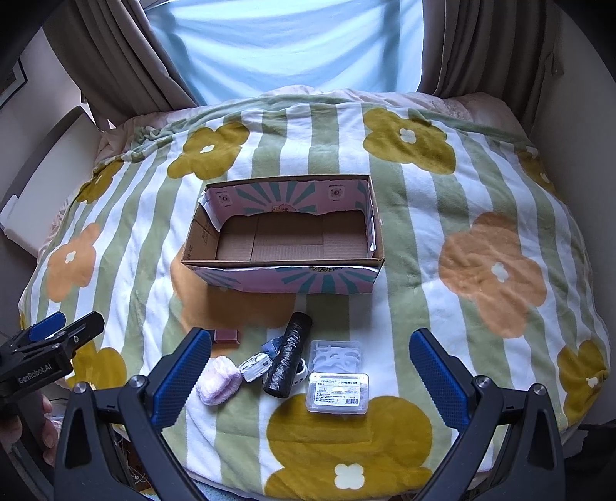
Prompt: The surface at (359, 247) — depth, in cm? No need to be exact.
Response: Approximately 42 centimeters

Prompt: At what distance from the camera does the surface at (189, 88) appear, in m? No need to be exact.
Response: Approximately 0.74 meters

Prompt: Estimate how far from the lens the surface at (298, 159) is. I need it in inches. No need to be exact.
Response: Approximately 20 inches

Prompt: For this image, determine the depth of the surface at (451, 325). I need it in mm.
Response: Approximately 337 millimeters

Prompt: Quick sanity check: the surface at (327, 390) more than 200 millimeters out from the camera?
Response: Yes

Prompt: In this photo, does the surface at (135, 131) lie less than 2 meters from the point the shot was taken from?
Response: Yes

